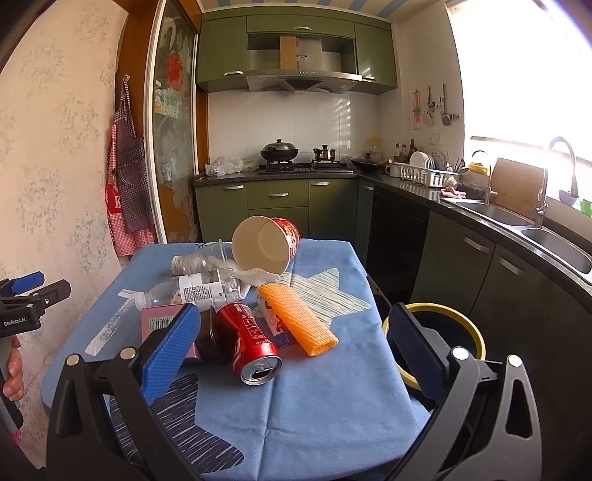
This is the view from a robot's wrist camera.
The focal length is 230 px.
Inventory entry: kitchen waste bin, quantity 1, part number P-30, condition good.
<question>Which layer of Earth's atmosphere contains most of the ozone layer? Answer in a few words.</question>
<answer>The stratosphere</answer>
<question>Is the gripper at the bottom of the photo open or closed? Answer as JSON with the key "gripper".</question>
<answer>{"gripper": "open"}</answer>
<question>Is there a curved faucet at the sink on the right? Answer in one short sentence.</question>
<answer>Yes, there is a curved faucet at the sink.</answer>
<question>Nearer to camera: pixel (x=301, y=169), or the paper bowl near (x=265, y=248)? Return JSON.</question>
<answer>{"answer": "paper bowl near (x=265, y=248)"}</answer>
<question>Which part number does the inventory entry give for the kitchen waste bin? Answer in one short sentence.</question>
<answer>The part number is P-30.</answer>
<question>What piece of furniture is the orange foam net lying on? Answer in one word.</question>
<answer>Table</answer>
